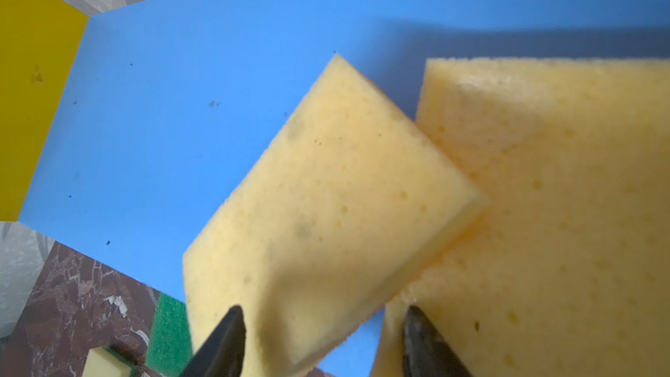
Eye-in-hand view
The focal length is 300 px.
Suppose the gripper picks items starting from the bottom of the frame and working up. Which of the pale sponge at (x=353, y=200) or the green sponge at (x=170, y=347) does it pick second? the pale sponge
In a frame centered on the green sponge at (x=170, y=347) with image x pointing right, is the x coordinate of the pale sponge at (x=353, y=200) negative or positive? positive
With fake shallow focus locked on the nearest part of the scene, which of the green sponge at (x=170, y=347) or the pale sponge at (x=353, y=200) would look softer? the green sponge
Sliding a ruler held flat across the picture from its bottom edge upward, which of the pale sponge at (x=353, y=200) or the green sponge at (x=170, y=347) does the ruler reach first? the green sponge
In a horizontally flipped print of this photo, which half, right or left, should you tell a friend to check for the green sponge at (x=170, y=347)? right
